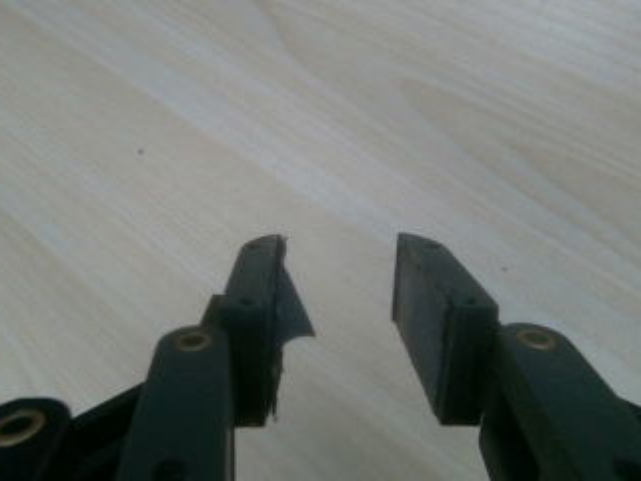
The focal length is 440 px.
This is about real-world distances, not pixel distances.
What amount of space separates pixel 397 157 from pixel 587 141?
0.073m

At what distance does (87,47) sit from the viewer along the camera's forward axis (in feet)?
0.691

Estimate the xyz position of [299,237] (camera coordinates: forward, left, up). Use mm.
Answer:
(172, 8, 1)

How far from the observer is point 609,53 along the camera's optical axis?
0.598ft

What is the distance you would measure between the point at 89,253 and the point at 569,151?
19.8cm

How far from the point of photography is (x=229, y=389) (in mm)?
60

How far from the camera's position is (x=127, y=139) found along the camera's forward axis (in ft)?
0.632

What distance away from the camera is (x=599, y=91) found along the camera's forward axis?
0.584 ft

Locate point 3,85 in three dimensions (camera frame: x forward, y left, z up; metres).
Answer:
(0.209, 0.159, 0.078)

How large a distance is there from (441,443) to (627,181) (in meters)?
0.118

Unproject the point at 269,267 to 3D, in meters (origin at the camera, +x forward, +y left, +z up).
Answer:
(0.091, 0.011, -0.006)

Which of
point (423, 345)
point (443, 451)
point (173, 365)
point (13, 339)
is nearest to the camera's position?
point (173, 365)

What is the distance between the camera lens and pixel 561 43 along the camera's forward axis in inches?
7.31

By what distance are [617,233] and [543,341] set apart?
0.384ft

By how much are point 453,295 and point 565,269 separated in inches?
4.13

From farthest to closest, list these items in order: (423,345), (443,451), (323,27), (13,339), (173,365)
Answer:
(323,27)
(13,339)
(443,451)
(423,345)
(173,365)

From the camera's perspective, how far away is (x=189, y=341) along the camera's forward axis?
0.232 feet

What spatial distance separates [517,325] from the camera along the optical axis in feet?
0.247

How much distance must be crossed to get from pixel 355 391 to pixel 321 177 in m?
0.084

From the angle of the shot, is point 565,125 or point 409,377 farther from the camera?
point 565,125

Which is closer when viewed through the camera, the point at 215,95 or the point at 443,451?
the point at 443,451

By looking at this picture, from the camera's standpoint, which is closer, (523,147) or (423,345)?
(423,345)

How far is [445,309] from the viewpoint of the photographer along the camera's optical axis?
0.076 metres
